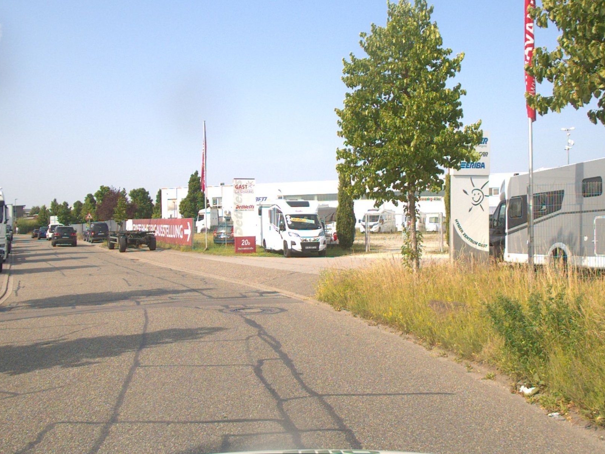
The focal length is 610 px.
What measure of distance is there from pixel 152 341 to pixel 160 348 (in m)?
0.51

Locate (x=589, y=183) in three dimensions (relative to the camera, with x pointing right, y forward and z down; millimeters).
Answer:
(6845, 14595, -992)

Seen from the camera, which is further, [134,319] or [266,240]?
[266,240]

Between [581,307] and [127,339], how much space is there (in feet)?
19.6

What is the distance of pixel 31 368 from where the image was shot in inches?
283

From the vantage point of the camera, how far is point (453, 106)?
11.5 meters

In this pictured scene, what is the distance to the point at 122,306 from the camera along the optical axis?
13.0 meters

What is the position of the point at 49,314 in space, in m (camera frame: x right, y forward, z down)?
(-4.94, 11.91, 1.64)

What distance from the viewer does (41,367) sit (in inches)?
282

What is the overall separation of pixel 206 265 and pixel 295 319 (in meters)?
16.9

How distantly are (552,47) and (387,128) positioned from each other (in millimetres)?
6010

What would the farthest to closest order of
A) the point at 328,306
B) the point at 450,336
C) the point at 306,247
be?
the point at 306,247 → the point at 328,306 → the point at 450,336

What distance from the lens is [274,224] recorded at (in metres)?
32.2

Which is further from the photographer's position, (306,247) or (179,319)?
(306,247)

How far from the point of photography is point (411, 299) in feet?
31.4

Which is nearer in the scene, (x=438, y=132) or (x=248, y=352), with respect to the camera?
(x=248, y=352)

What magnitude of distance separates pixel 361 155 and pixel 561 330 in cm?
669

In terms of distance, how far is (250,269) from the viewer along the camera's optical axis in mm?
22576

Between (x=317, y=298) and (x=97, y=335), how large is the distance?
559cm

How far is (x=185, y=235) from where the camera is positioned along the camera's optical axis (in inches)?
1599

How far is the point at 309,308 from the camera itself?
12018 millimetres

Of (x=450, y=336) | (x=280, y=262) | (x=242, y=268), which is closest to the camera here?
(x=450, y=336)

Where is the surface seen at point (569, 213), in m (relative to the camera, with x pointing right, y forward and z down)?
(6.64, 15.24, -0.32)
